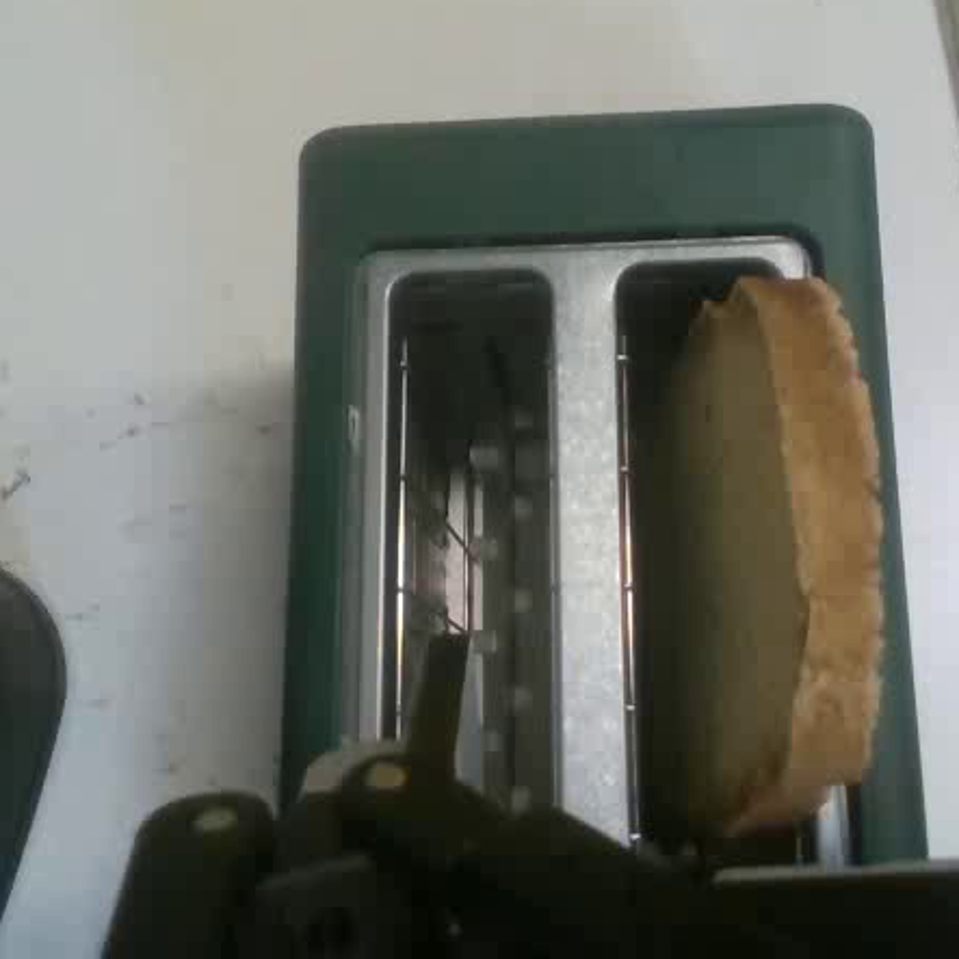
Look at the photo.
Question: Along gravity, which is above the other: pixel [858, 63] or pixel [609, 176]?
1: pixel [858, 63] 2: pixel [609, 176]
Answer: 2

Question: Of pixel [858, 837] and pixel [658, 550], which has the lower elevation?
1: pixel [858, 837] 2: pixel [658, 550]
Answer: 2

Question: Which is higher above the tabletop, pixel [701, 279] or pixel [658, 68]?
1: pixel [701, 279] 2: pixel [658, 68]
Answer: 1

